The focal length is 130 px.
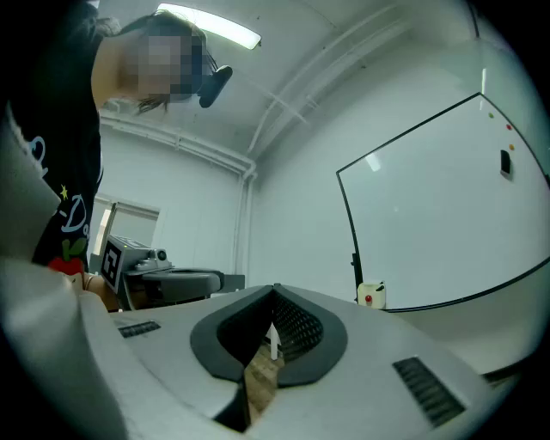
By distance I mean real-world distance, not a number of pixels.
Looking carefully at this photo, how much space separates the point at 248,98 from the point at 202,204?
62.52 inches

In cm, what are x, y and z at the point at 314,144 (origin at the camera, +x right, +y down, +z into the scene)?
(45.5, -83.5, 133.9)

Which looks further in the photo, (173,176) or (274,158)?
(274,158)

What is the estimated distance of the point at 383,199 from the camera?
1.593ft

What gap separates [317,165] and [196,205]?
57.03 inches

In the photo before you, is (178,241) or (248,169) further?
(248,169)

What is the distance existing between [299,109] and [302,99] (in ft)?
0.47

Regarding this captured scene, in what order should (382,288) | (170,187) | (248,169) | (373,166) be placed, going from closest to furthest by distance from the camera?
(382,288)
(373,166)
(170,187)
(248,169)

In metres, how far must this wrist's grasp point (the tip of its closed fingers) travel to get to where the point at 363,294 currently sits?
0.51

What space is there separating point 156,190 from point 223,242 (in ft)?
3.30

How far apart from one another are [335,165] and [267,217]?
3.406 feet

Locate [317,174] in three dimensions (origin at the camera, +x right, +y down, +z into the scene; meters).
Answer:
(0.424, -0.439, 1.231)

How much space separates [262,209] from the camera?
1873 mm

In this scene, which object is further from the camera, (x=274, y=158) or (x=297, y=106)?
(x=274, y=158)

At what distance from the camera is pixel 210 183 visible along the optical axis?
1611 millimetres

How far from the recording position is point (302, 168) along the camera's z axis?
4.651 feet

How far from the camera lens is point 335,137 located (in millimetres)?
1127

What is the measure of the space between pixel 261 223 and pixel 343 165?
1.25m

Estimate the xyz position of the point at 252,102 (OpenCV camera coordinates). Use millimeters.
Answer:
(-324, -1633, 1474)

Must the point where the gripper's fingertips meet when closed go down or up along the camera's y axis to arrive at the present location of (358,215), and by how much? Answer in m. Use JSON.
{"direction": "up", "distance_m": 0.066}

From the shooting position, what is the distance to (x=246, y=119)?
1.70 m

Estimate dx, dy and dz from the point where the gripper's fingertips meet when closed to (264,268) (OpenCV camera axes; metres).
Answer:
(-0.128, 0.579, 1.448)

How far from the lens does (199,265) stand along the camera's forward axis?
1250 millimetres

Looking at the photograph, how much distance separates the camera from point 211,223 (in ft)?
4.86

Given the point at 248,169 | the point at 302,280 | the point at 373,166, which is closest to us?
the point at 373,166

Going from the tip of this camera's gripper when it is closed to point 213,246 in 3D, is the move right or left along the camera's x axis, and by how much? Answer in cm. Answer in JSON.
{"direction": "left", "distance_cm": 70.8}

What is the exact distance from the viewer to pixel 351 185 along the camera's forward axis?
0.63m
